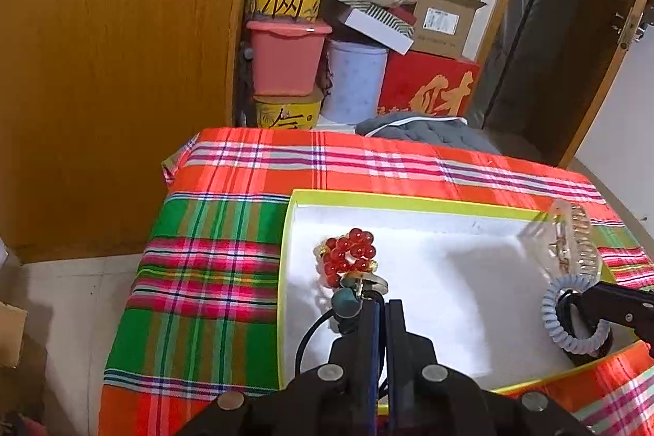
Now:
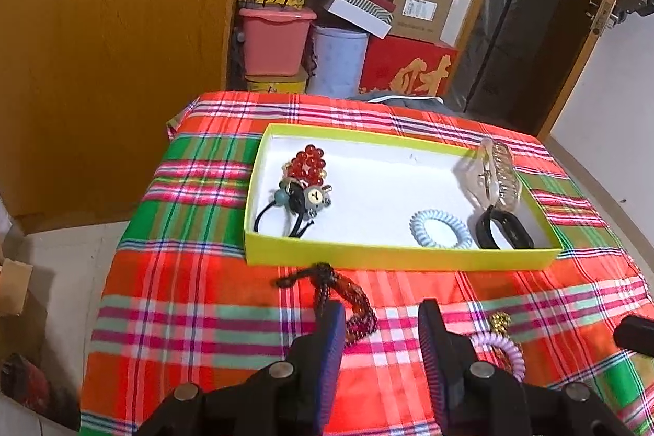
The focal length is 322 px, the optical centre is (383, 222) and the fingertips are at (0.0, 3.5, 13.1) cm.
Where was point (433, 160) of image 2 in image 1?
[497, 227]
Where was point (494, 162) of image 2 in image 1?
[574, 233]
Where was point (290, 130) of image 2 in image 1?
[323, 198]
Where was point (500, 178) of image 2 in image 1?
[581, 255]
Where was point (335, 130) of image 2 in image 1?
[380, 195]
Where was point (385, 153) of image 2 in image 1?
[442, 222]
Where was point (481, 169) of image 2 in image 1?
[552, 236]
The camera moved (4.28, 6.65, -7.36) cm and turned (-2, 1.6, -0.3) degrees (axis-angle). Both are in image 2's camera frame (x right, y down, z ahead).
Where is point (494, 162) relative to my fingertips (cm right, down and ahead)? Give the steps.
In image 1: (574, 233)
Lens distortion: too large to triangulate
Depth by eye ≈ 32.7 cm
Right of the camera ≈ 11.8 cm
Down from the camera ≈ -6.4 cm
Offset = (right, down, depth) − fingertips = (11.8, -6.4, 32.7) − (0.0, 3.5, 13.1) = (11.8, -9.9, 19.6) cm
If I closed now, would that point be between the fingertips? no
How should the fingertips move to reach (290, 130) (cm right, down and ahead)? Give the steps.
In image 1: (323, 198)
Lens distortion: too large to triangulate
Depth by eye ≈ 30.6 cm
Right of the camera ≈ -9.4 cm
Down from the camera ≈ -9.3 cm
Offset = (right, down, depth) − fingertips = (-9.4, -9.3, 30.6) − (0.0, 3.5, 13.1) = (-9.4, -12.8, 17.5) cm
If I closed now, would that point be between the fingertips? no
